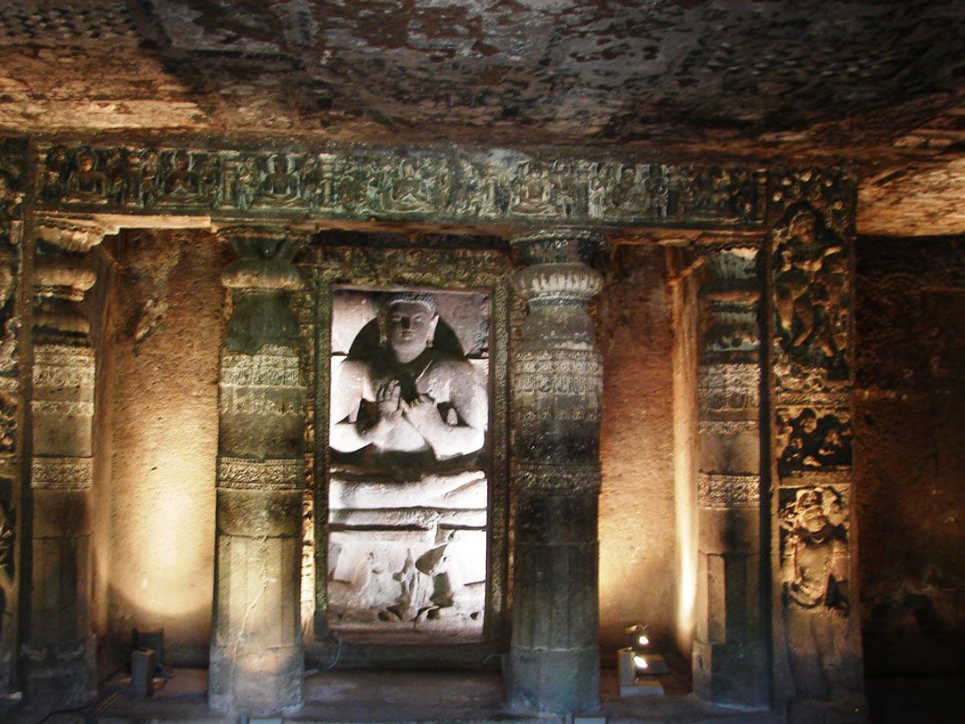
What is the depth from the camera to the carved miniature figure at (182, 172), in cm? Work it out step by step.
Edge pixels: (181, 150), (181, 199)
Real size parallel to the image plane: about 29.9 cm
Size in pixels = 199 - 150 = 49 px
Focal length: about 920 px
Depth = focal length * real size / size in pixels = 920 * 29.9 / 49 = 561.4 cm
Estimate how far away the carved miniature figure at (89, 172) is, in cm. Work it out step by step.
Edge pixels: (91, 150), (90, 201)
Real size parallel to the image plane: about 31.3 cm
Size in pixels = sqrt((91 - 90)^2 + (201 - 150)^2) = 51 px
Depth = focal length * real size / size in pixels = 920 * 31.3 / 51 = 564.6 cm
